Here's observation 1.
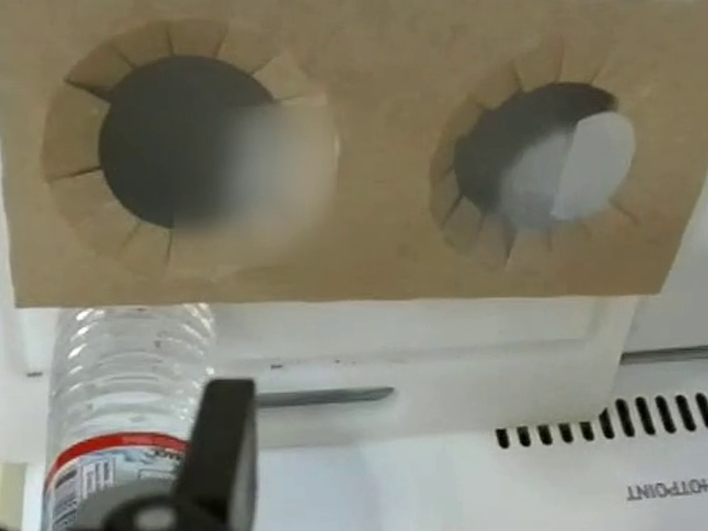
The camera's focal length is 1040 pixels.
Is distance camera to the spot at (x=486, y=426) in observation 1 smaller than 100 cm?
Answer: yes
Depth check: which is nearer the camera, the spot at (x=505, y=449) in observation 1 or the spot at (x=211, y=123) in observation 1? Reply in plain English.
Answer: Between the spot at (x=505, y=449) in observation 1 and the spot at (x=211, y=123) in observation 1, the lens is nearest to the spot at (x=211, y=123) in observation 1.
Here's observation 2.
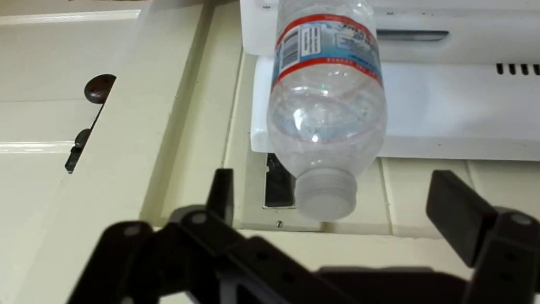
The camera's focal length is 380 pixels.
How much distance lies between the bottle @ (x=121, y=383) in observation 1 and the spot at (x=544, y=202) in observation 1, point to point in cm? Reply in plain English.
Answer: Going straight from the bottle @ (x=121, y=383) in observation 1 to the spot at (x=544, y=202) in observation 1 covers 15.1 cm.
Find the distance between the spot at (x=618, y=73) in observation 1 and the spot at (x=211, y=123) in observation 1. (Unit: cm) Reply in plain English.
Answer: Measured point to point, the spot at (x=618, y=73) in observation 1 and the spot at (x=211, y=123) in observation 1 are 11.9 cm apart.
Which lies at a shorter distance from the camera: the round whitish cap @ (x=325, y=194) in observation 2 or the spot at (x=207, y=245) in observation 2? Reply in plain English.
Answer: In the depth comparison of the round whitish cap @ (x=325, y=194) in observation 2 and the spot at (x=207, y=245) in observation 2, the closer one is the spot at (x=207, y=245) in observation 2.
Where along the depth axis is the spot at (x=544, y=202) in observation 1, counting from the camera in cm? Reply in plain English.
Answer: As far as I can tell, the spot at (x=544, y=202) in observation 1 is 33.6 cm from the camera.
